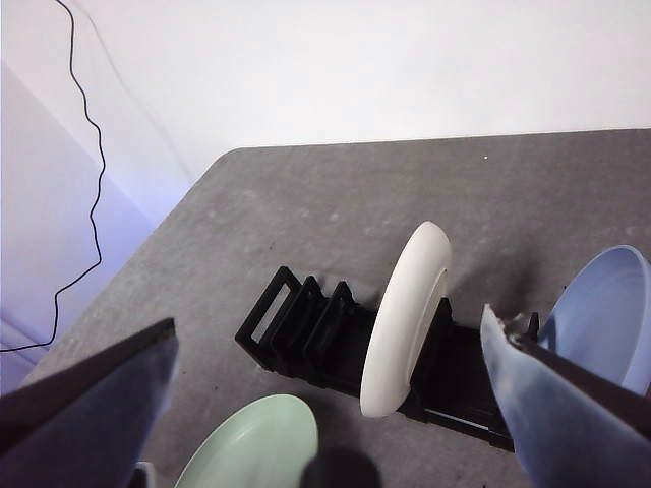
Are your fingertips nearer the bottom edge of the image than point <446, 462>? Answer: No
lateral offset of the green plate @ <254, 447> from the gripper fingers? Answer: Left by 1.1 cm
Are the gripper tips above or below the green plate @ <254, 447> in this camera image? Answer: Above
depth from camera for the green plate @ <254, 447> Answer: 6.2 cm
